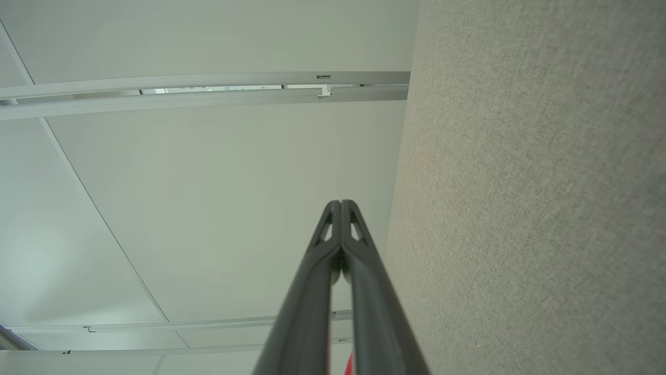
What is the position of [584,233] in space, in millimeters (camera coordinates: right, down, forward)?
(126, 23, 124)

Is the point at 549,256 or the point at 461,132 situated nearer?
the point at 549,256

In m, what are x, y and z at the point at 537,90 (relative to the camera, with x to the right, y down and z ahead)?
(0.120, -0.056, 0.147)

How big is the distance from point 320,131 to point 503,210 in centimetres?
62.1

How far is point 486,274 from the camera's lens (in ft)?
0.66

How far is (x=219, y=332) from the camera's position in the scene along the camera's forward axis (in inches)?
46.66

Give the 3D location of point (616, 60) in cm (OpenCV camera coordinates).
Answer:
(12.5, -5.6, 10.6)

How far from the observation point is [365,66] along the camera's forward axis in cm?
67.0

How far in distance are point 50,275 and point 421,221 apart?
1.46 metres

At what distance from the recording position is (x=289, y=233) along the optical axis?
946mm

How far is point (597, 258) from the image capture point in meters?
0.12

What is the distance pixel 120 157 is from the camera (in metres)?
0.75

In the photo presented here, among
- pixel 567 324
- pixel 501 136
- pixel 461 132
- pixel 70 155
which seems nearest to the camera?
pixel 567 324

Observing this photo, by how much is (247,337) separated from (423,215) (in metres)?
1.23

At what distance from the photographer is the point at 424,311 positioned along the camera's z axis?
324mm

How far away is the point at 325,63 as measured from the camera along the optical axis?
0.66 metres

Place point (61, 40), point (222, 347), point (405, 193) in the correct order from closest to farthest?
point (405, 193) < point (61, 40) < point (222, 347)

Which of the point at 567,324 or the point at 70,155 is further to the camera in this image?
the point at 70,155

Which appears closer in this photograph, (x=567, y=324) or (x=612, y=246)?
(x=612, y=246)

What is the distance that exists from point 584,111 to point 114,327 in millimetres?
1698

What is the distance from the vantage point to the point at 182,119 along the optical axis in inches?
27.87

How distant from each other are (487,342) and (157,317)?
1.41m

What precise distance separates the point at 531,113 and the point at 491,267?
11.3cm
